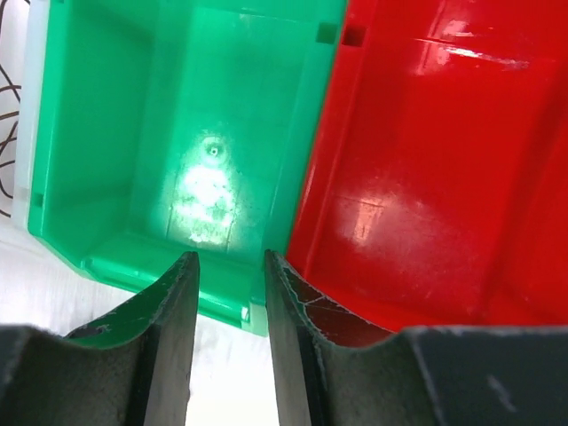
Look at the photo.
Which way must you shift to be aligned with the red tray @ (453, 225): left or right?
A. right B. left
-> A. right
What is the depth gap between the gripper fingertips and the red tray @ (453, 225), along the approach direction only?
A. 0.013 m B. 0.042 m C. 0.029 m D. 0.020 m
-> B. 0.042 m
